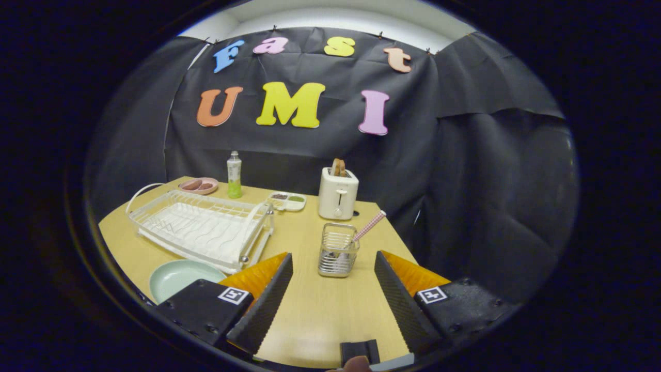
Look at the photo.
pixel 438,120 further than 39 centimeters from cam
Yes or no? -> yes
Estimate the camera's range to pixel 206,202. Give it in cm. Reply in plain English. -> The range from the camera to pixel 206,202 is 52 centimeters.
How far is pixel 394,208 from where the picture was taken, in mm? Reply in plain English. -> Pixel 394,208 lies at roughly 1001 millimeters from the camera.
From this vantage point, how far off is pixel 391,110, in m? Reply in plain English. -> Measured from the camera, pixel 391,110 is 0.81 meters away.
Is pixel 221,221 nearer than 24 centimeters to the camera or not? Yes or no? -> no
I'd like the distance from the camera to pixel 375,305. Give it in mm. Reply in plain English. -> Pixel 375,305 is at a depth of 236 millimeters.
